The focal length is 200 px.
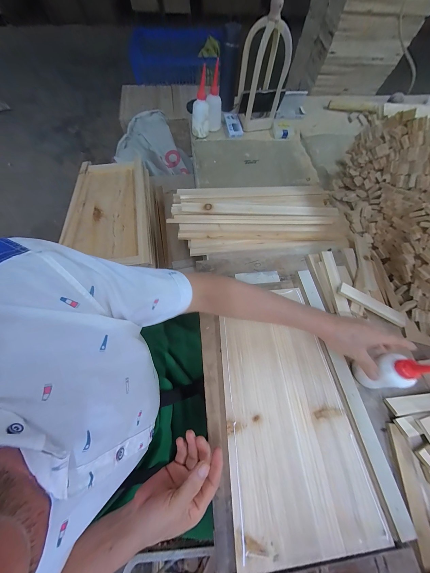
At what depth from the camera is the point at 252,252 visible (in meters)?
0.528

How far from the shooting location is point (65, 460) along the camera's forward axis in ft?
0.529

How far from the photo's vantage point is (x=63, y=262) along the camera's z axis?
0.586 ft

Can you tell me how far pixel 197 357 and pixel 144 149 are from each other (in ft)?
3.948

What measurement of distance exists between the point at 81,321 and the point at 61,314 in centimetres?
1.8

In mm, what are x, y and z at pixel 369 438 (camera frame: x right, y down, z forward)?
(271, 267, 345)

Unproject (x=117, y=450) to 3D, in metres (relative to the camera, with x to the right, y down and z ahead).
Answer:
(-0.111, 0.188, 0.225)

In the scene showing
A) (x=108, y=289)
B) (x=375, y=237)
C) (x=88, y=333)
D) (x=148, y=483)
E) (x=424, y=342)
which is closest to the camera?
(x=88, y=333)

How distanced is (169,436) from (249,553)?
0.648ft

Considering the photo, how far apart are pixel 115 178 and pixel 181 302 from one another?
0.644 meters

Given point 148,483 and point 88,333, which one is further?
point 148,483

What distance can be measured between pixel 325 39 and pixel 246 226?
1.387 metres

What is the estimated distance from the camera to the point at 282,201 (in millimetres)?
577

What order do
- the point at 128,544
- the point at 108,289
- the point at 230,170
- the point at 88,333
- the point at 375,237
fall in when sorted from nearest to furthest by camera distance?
the point at 88,333
the point at 108,289
the point at 128,544
the point at 375,237
the point at 230,170

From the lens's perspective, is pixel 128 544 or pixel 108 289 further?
pixel 128 544

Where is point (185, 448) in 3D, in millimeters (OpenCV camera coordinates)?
(-46, 255, 310)

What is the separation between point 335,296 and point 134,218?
0.580m

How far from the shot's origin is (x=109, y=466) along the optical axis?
214 mm

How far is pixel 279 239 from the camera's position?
1.798 ft

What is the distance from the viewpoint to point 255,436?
1.138 feet

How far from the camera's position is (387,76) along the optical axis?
3.836 ft

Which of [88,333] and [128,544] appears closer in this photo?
[88,333]

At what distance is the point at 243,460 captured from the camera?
332mm
